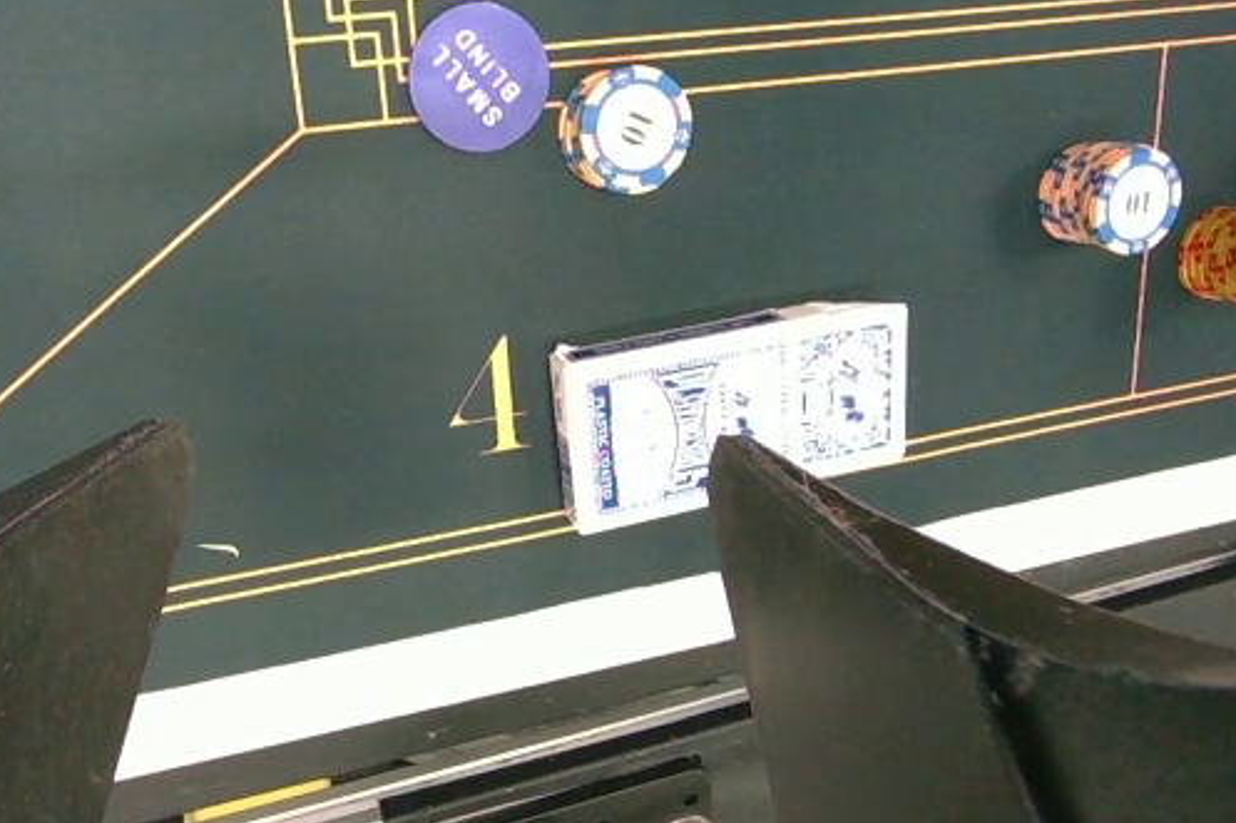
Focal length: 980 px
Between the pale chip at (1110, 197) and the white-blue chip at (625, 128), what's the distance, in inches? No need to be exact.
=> 8 in
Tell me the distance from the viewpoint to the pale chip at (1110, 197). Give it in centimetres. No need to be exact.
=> 36 cm
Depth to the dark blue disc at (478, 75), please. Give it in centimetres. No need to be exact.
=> 32 cm
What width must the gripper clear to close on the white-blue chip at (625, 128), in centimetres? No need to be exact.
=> 4 cm
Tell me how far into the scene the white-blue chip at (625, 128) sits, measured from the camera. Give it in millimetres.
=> 325 mm
